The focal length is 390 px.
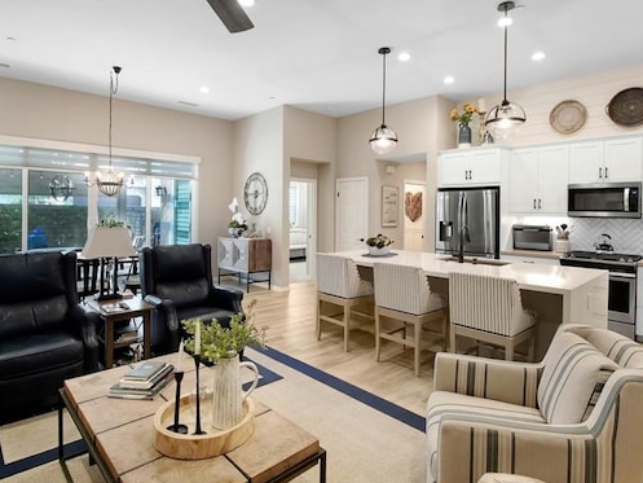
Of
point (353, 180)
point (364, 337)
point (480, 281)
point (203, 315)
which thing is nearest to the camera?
point (480, 281)

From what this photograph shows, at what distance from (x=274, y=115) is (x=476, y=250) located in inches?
163

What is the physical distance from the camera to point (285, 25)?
380 cm

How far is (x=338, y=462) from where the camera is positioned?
7.45 ft

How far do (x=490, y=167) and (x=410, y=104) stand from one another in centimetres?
177

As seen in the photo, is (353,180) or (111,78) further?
(353,180)

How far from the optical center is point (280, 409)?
9.43 feet

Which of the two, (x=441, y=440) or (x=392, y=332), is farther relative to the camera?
(x=392, y=332)

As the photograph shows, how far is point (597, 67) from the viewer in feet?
15.5

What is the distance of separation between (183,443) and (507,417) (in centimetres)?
138

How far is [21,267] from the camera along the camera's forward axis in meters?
3.16

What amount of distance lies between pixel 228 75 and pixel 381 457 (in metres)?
4.92

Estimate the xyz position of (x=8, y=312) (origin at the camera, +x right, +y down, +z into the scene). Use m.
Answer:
(-2.39, 0.54, 3.03)

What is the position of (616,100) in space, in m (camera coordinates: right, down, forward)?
(3.70, -1.77, 4.74)

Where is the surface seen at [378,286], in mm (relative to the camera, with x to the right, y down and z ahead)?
(539, 421, 3655)

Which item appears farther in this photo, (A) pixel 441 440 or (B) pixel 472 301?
(B) pixel 472 301

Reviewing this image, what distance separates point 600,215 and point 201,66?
210 inches

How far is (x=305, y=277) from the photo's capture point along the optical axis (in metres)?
8.31

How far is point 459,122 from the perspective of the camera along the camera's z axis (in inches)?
228

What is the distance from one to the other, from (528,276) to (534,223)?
2.85 meters

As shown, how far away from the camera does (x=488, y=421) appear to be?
1448 millimetres

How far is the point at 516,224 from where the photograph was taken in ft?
18.3

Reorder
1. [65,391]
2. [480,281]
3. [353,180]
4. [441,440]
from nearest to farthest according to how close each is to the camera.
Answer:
[441,440]
[65,391]
[480,281]
[353,180]
